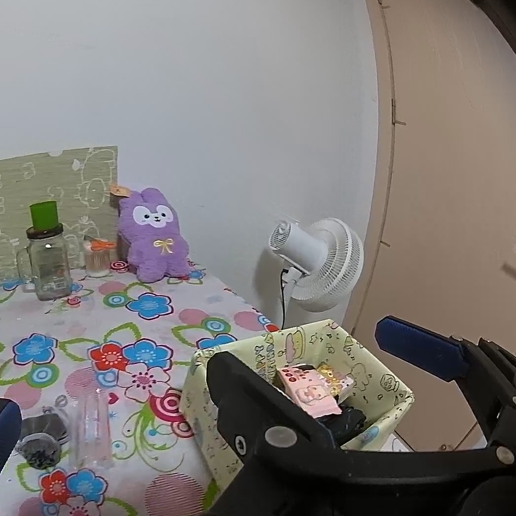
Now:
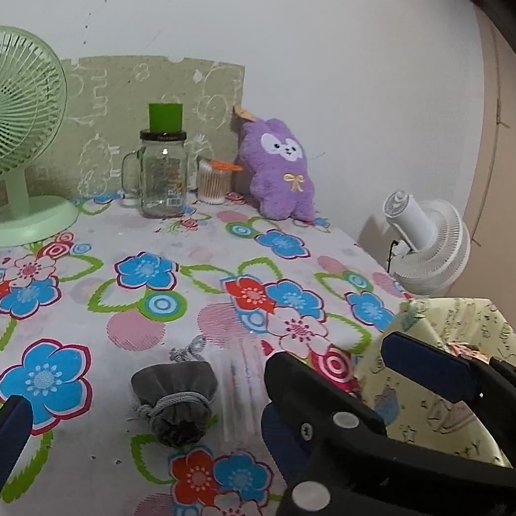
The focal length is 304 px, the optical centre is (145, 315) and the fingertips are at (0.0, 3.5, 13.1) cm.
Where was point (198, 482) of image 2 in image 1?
[57, 490]
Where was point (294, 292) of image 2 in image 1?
[147, 349]
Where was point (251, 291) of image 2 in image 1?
[110, 354]
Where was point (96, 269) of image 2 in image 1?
[0, 352]
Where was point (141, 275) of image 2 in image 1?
[30, 353]
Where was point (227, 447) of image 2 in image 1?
[76, 468]
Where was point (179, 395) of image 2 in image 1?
[33, 436]
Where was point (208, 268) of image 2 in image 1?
[80, 341]
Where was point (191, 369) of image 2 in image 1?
[43, 419]
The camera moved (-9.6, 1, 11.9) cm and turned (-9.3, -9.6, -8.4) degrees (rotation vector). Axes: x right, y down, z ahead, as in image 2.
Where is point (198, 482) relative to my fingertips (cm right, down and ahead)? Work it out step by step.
Same point in image 1: (57, 490)
Lens distortion: too large to triangulate
Estimated depth ≈ 17.2 cm
Right of the camera ≈ 3.4 cm
Down from the camera ≈ 10.7 cm
From the fingertips = (right, down, depth) - fingertips = (3.4, 10.7, 17.2) - (0.0, 3.5, 13.1) = (3.4, 7.2, 4.1) cm
Between the fingers? no
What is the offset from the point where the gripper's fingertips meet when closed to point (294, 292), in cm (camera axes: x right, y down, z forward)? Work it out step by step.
Same point in image 1: (147, 349)
Lens distortion: too large to triangulate
Estimated depth ≈ 32.0 cm
Right of the camera ≈ 17.2 cm
Down from the camera ≈ -2.6 cm
From the fingertips = (right, down, depth) - fingertips = (17.2, -2.6, 32.0) - (0.0, 3.5, 13.1) = (17.2, -6.1, 18.9) cm
Between the fingers? no
